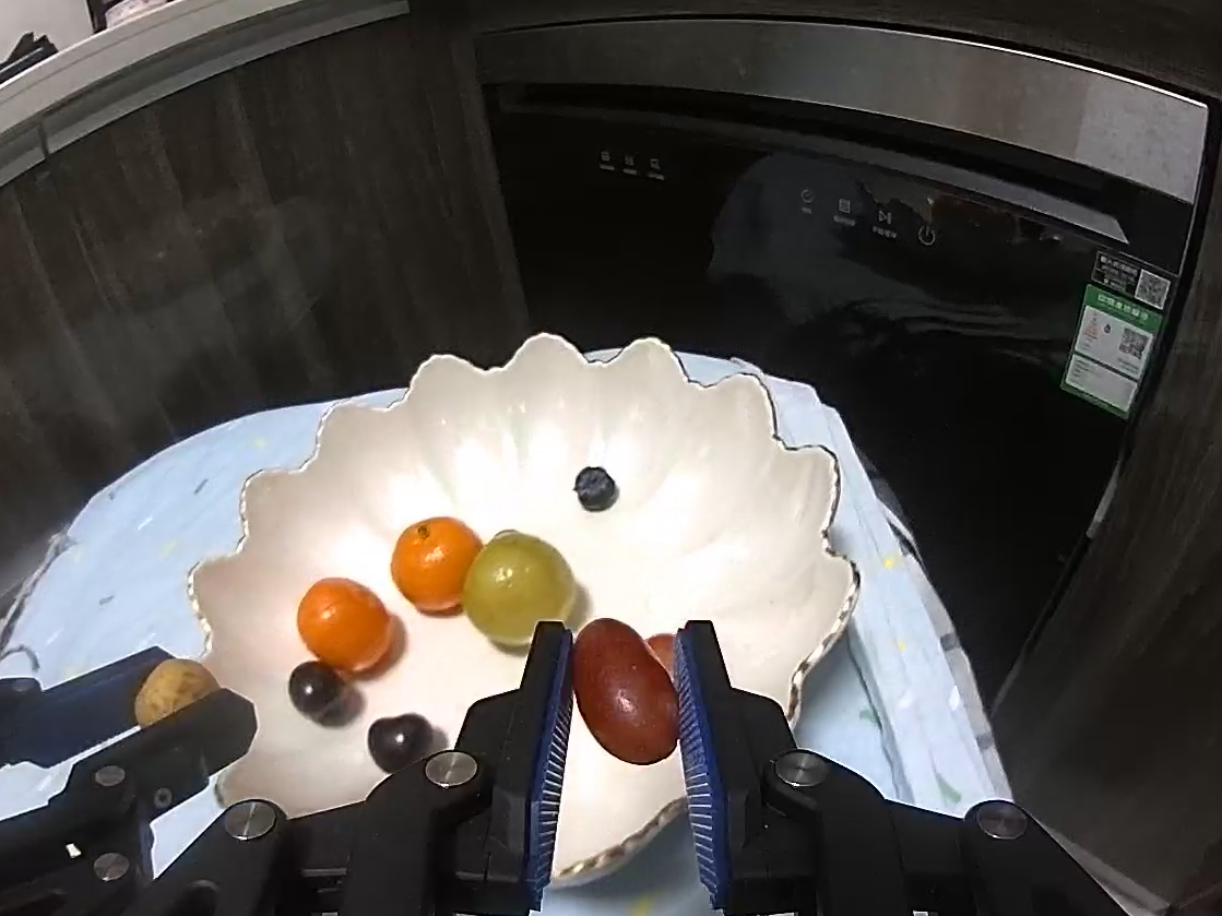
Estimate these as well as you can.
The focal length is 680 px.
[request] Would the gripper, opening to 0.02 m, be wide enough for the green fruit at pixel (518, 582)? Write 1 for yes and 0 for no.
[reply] 0
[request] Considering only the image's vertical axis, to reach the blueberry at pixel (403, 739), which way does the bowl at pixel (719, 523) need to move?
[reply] down
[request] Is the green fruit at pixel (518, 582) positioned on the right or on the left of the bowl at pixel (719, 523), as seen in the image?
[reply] left
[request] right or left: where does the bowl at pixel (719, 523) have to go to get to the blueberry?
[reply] left
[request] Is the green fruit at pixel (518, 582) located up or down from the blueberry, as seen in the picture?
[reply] up
